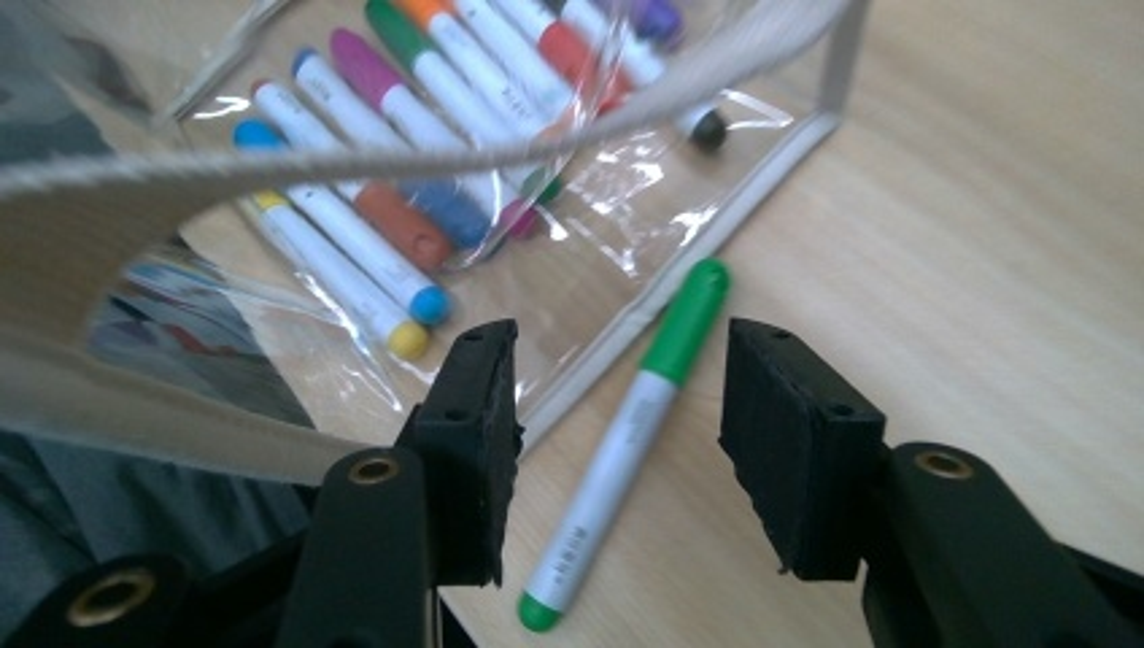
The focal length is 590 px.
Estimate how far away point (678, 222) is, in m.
0.223
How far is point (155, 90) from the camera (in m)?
0.286
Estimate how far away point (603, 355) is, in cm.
20.8
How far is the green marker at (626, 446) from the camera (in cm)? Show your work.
Actual size ≈ 1.4 cm
Edge pixels: (605, 435), (643, 455)
Size in the image = √((643 − 605)² + (455 − 435)²) = 43 px
Distance = focal length × actual size ÷ size in the image = 590 × 1.4 ÷ 43 = 19.2 cm
